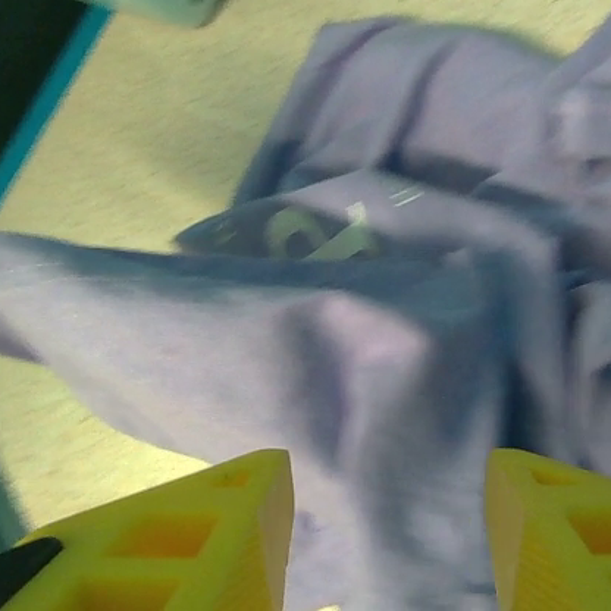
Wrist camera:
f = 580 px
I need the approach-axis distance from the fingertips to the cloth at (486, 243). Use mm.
110
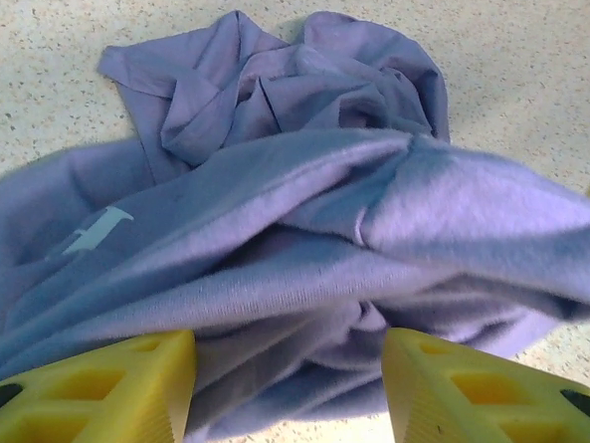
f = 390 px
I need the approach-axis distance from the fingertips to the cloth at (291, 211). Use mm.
20
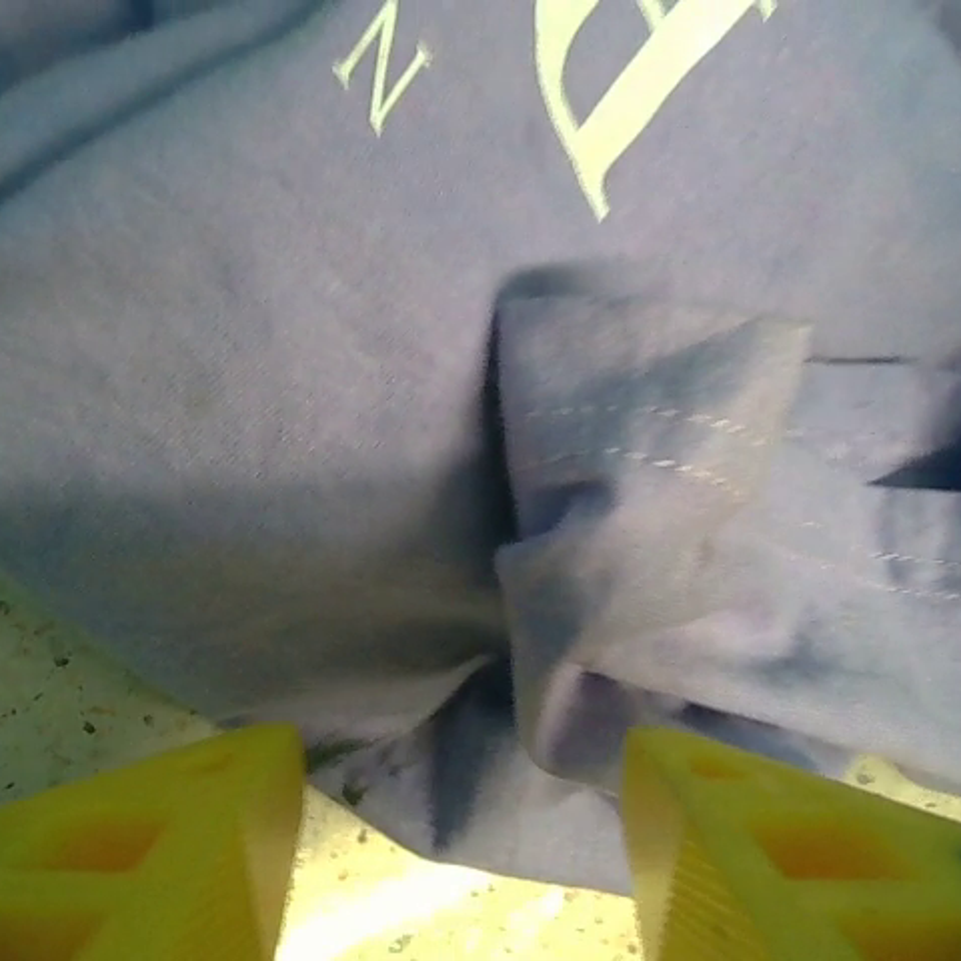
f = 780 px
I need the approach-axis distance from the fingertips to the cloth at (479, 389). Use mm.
29
